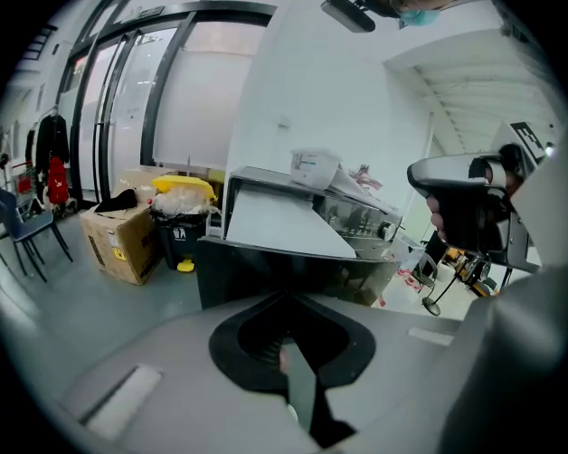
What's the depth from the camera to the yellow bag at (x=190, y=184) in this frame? 26.8 inches
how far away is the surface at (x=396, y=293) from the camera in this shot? 32.1 inches
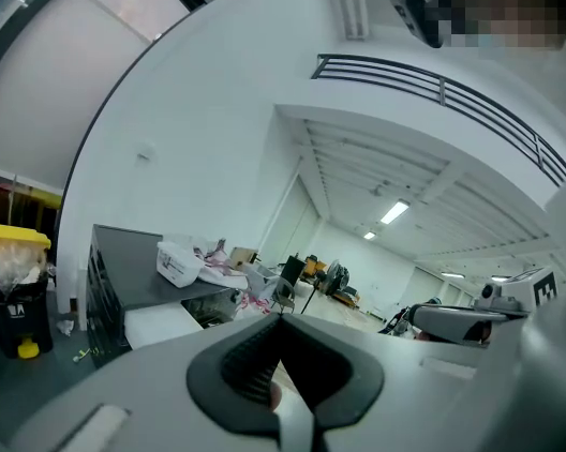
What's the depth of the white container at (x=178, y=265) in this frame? 16.4 inches
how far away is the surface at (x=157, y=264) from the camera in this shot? 17.1 inches
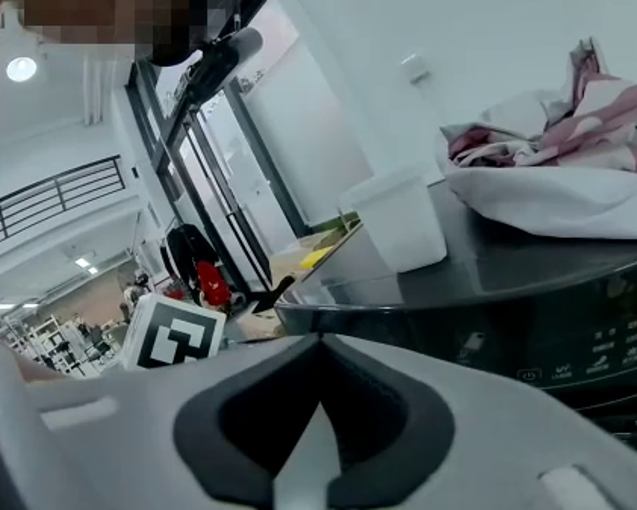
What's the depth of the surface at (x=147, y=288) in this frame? 119.7 inches
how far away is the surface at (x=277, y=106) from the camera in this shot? 56.5 inches
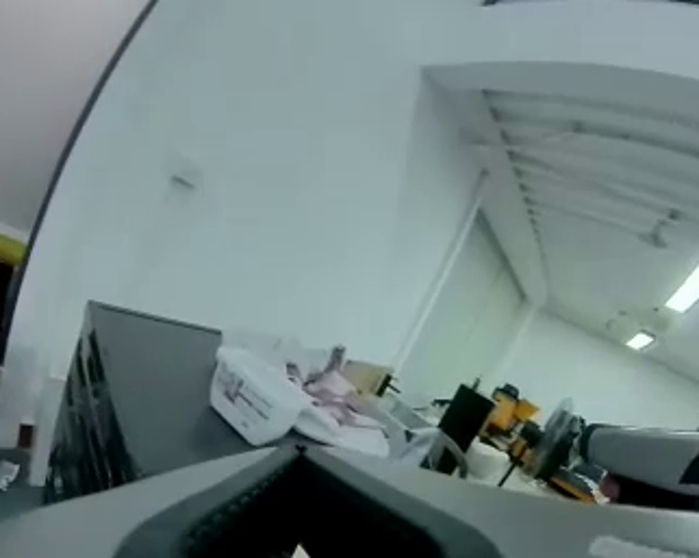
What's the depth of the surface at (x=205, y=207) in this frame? 42.2 inches
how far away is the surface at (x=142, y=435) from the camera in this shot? 12.8 inches
